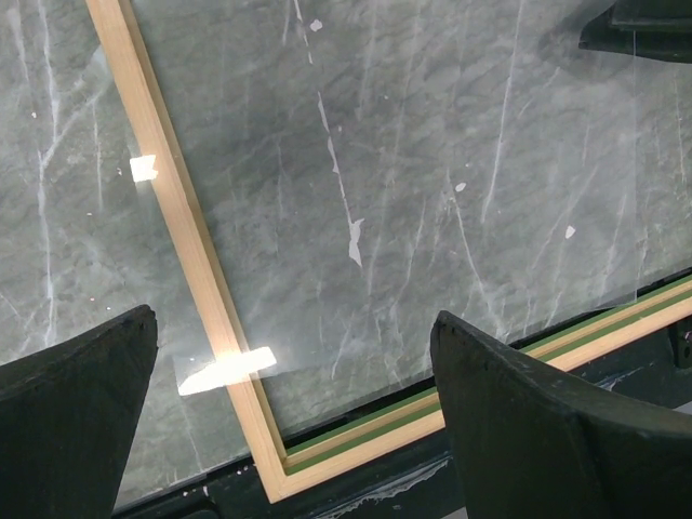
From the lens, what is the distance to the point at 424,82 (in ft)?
1.006

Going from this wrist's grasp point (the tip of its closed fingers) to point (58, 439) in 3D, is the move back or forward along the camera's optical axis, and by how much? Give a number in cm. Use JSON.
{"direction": "back", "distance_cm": 6.1}

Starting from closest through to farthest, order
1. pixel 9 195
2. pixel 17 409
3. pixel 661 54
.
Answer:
pixel 17 409, pixel 9 195, pixel 661 54

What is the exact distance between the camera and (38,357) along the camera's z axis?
0.094 m

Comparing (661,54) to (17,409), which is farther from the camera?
(661,54)

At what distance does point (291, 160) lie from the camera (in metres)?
0.287

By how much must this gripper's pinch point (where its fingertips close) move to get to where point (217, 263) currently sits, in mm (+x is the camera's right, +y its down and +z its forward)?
(-60, -16, 127)

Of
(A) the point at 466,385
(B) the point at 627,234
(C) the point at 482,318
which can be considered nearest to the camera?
(A) the point at 466,385

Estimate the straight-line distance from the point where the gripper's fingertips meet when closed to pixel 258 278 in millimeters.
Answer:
153

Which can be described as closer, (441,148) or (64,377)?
(64,377)

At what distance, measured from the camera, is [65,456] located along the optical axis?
0.090 metres

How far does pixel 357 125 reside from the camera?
0.976 feet

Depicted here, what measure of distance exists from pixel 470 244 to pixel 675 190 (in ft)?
0.643

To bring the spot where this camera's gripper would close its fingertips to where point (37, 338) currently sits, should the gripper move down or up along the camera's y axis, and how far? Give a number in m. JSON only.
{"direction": "down", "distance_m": 0.028}

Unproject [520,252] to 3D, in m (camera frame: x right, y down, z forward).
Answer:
(0.131, -0.005, 0.363)

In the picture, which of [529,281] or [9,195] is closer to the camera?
[9,195]

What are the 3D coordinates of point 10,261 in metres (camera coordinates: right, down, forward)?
(-0.187, 0.001, 0.245)

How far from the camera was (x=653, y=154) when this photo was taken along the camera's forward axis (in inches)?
15.22

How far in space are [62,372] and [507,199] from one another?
1.048 feet

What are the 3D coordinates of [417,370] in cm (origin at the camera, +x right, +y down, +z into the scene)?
(5.3, 8.3, 35.4)

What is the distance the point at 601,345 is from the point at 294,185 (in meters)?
0.264

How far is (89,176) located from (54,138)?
0.084 ft

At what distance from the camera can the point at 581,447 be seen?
6.9 cm

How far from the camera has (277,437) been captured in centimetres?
31.0

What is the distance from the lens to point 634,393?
434mm

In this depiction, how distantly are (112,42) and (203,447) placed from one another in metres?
0.251
